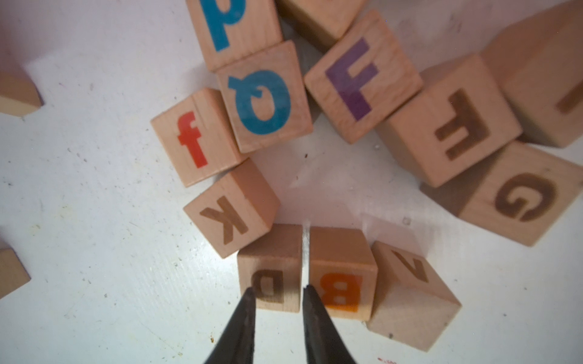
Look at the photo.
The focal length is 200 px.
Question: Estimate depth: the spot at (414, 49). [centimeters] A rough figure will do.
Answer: It's 9 cm away.

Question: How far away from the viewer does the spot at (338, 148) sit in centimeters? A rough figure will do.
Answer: Depth: 10 cm.

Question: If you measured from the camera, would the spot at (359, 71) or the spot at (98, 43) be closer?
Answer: The spot at (359, 71), I think.

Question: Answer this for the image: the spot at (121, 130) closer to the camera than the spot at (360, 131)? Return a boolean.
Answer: False

